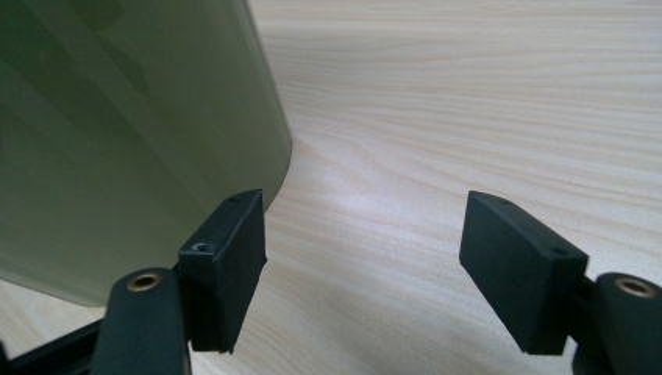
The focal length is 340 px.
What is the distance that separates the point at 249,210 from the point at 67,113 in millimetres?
57

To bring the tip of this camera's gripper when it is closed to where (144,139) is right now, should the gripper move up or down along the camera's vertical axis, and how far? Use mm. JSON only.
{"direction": "up", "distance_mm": 22}

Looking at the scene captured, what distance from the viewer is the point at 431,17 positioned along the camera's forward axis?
26.2cm

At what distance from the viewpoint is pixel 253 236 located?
89 mm

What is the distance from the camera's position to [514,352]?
0.359 ft

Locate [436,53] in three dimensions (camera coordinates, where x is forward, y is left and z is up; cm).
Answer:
(22.8, -7.1, 9.0)

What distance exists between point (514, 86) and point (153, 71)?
0.591 ft

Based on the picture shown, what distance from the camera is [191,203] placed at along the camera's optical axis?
13.4 cm

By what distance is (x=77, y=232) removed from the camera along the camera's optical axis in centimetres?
11.4

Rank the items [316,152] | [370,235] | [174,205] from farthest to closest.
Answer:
[316,152], [370,235], [174,205]

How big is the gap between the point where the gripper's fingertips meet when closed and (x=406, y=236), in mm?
44

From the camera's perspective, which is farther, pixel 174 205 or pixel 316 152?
pixel 316 152

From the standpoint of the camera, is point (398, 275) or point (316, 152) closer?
point (398, 275)

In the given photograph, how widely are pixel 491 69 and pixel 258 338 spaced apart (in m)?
0.19

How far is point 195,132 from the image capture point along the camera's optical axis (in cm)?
12.1

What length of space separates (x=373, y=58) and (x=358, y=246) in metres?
0.15

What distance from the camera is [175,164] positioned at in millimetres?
121

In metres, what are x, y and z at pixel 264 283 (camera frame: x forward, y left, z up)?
(0.148, 0.029, -0.042)

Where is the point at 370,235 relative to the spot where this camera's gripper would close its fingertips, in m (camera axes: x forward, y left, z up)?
(0.038, -0.009, -0.015)

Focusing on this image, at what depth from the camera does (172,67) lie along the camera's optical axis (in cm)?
10.5

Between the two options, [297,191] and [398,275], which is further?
[297,191]

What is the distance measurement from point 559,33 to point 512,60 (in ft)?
0.12

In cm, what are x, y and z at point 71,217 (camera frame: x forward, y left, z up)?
(10.9, 8.4, -1.0)

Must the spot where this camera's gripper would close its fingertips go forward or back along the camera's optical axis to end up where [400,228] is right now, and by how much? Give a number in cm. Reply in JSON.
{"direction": "forward", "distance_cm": 3.7}

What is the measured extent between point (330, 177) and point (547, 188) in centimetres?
9.9

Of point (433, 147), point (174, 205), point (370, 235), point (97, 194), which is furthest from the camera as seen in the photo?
point (433, 147)

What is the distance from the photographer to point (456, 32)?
0.24 m
